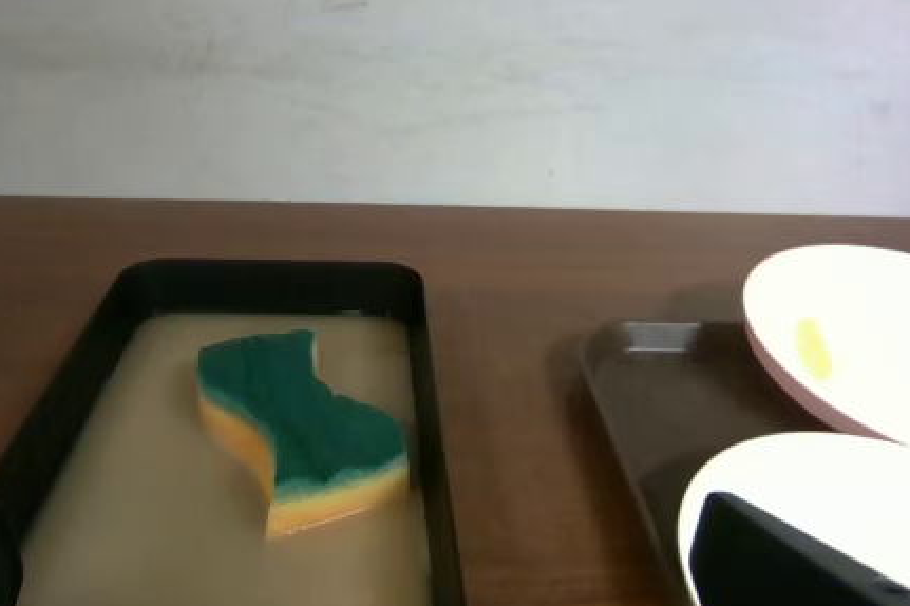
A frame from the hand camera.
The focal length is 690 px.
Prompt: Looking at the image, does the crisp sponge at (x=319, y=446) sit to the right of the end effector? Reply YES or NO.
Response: NO

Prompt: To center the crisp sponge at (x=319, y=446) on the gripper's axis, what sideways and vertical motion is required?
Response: 0.7 inches left, 5.0 inches down

